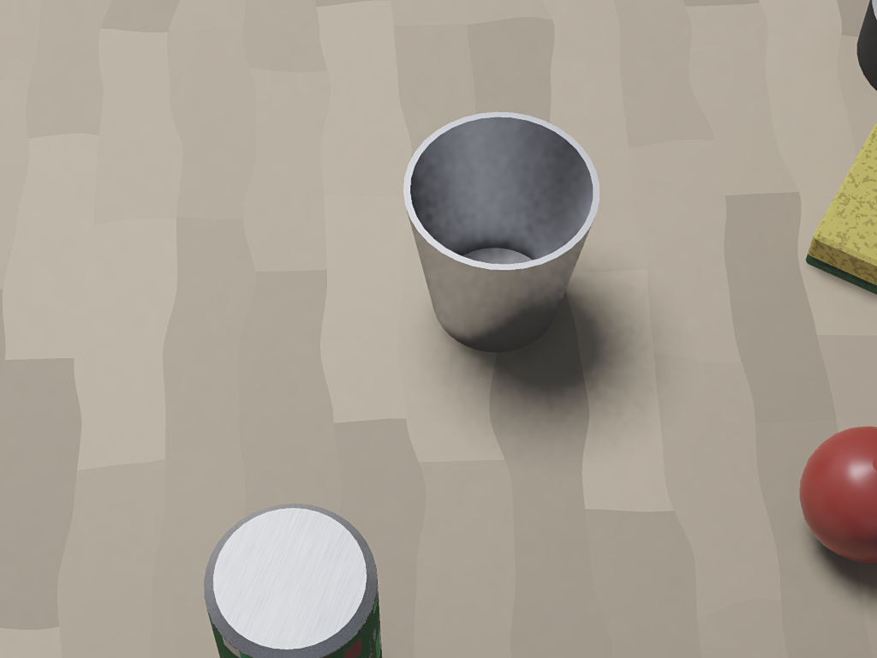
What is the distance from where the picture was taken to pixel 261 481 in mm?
823

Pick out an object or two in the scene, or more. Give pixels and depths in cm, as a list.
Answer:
- cup (499,218): 87.4 cm

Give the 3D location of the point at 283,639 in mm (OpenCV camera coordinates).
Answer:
(-57, 115, 652)

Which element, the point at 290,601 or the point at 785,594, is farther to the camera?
the point at 785,594

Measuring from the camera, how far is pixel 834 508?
2.519 feet

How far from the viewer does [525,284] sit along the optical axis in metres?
0.793

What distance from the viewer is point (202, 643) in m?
0.781

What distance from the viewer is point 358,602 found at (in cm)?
66.0

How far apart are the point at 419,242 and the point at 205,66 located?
0.222 m

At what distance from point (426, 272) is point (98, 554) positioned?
200 mm

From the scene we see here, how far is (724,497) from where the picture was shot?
82.0 centimetres

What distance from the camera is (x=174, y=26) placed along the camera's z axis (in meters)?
0.973

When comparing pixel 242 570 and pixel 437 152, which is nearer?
pixel 242 570

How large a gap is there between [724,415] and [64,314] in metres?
0.328

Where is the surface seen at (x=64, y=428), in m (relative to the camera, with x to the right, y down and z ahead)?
(-0.178, 0.048, 0.838)

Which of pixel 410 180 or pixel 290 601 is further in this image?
pixel 410 180

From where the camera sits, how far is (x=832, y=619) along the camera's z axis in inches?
31.02

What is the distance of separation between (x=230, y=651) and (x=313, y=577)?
42 mm
